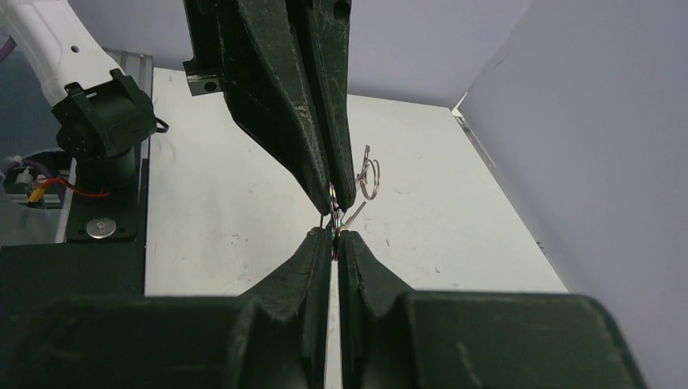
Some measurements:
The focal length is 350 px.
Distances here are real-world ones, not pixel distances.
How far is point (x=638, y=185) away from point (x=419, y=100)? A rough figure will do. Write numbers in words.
fifty-one centimetres

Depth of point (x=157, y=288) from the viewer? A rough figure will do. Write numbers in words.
forty centimetres

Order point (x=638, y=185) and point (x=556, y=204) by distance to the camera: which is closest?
point (x=638, y=185)

